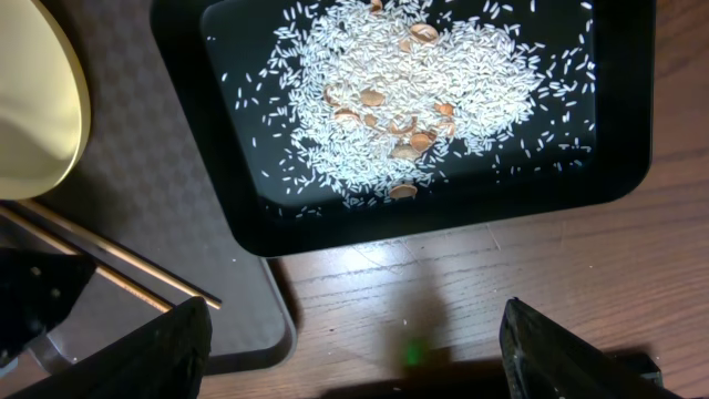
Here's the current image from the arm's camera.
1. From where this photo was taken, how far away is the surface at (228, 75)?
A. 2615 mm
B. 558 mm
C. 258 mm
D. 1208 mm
C
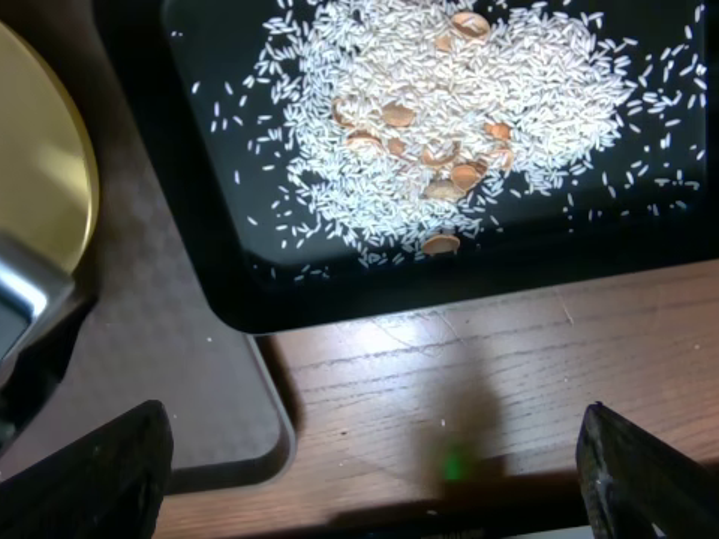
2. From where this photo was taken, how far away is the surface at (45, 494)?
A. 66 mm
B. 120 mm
A
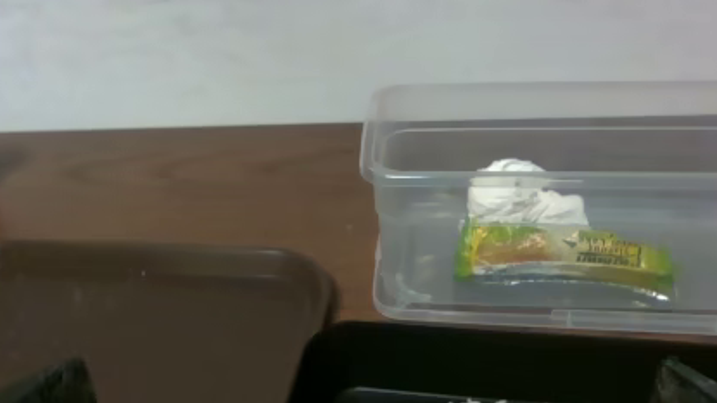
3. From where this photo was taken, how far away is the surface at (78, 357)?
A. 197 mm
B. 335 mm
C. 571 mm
B
